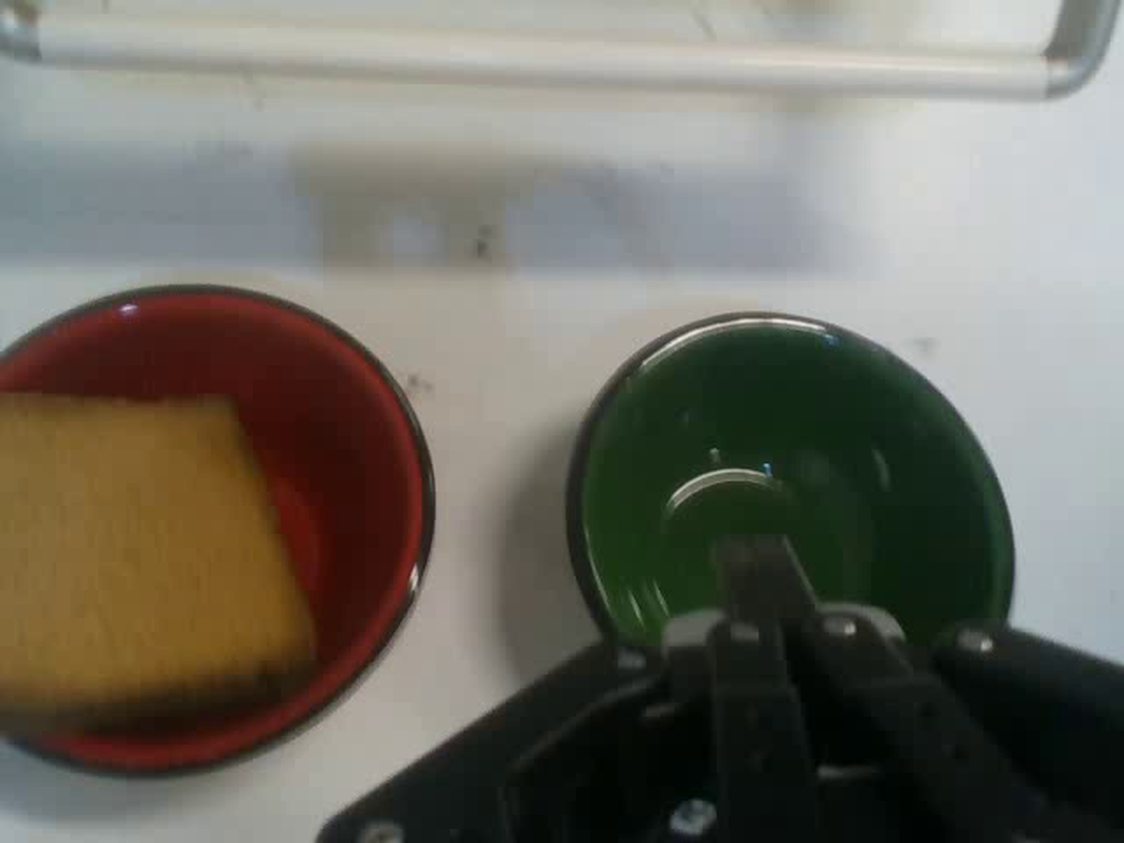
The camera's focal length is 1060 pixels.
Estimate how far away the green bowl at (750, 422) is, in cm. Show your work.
Real span ≈ 14.6 cm
Edge pixels: (569, 481), (996, 478)
Span in pixels = sqrt((996 - 569)^2 + (481 - 478)^2) = 427 px
Depth = focal length * real span / span in pixels = 1060 * 14.6 / 427 = 36.2 cm
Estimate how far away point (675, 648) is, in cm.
13.9
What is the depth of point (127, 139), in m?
0.423
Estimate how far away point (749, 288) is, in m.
0.436
